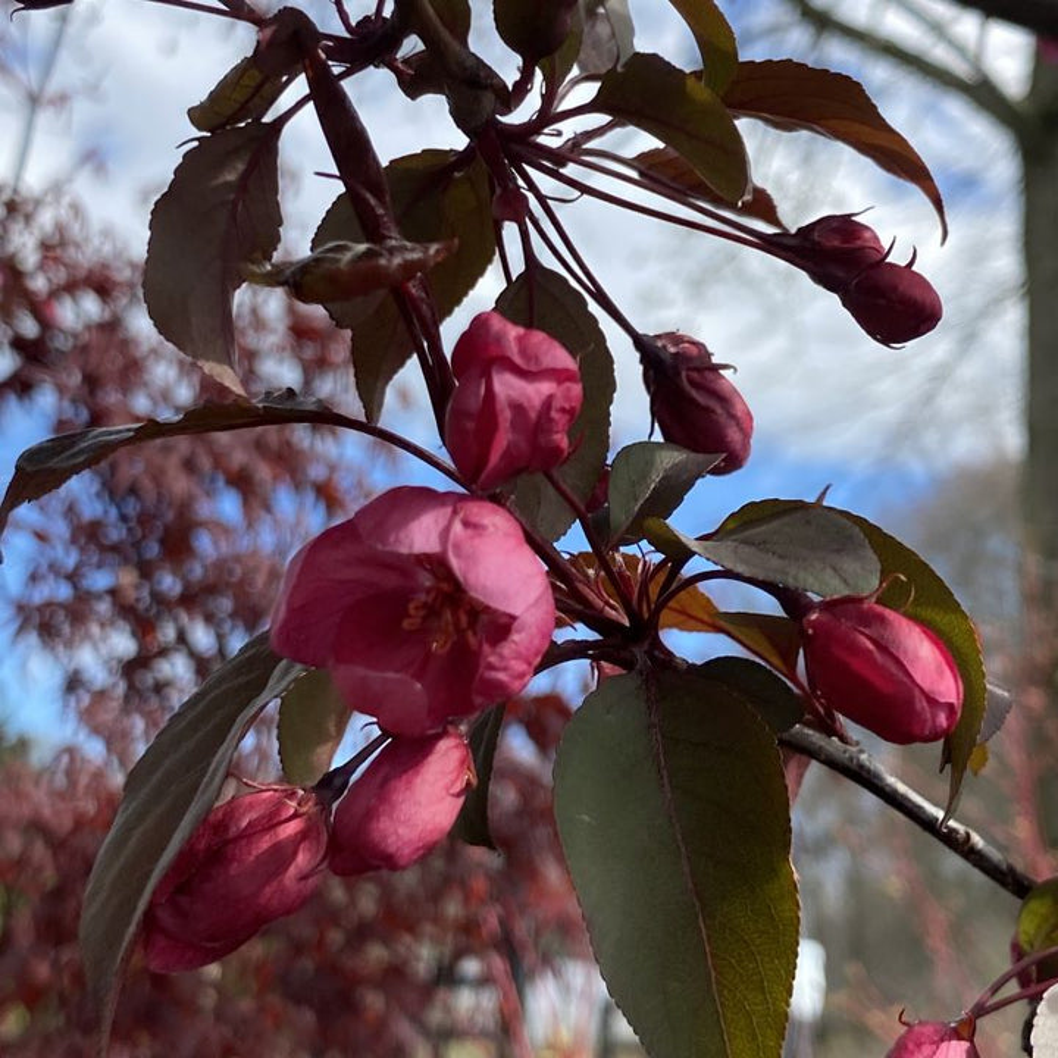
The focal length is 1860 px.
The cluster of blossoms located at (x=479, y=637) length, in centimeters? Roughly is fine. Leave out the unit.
10
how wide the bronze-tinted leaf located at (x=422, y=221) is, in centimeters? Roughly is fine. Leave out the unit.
2
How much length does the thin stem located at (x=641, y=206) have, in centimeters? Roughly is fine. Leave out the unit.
4
